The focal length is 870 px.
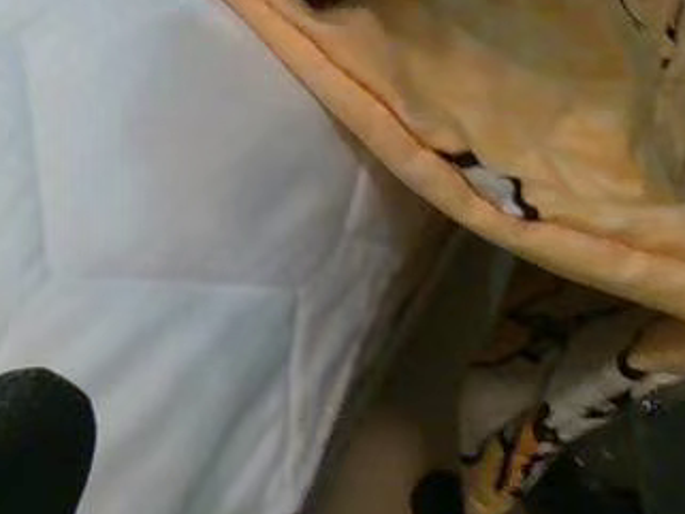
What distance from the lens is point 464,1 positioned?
1.202ft

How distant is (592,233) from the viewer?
33.2 cm

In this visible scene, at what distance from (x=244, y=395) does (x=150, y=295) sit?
0.161ft

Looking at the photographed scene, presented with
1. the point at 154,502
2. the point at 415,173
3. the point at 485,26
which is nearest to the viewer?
the point at 154,502

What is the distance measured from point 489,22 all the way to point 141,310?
0.192m

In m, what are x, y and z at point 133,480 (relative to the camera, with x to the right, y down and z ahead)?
(-0.066, 0.071, 0.269)

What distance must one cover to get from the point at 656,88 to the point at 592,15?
55 millimetres

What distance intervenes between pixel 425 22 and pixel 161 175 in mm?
127

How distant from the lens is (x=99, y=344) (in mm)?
266

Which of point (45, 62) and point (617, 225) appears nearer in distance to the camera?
point (45, 62)

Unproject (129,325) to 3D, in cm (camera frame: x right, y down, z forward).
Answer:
(-6.7, 2.2, 27.3)

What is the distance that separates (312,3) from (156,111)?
0.226 feet

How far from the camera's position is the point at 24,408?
85 mm

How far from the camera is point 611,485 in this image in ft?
1.711

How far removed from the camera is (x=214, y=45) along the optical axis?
0.308 m

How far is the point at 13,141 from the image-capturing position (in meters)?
0.274

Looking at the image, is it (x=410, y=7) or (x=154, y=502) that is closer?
(x=154, y=502)

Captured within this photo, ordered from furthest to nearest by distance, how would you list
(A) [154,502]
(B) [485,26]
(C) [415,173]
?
1. (B) [485,26]
2. (C) [415,173]
3. (A) [154,502]

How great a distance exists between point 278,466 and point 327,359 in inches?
1.79

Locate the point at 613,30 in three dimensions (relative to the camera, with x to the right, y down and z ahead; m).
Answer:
(0.116, -0.096, 0.397)

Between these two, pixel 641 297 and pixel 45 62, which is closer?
pixel 45 62

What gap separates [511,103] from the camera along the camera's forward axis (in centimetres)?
35.3

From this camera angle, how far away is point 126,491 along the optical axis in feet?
0.880
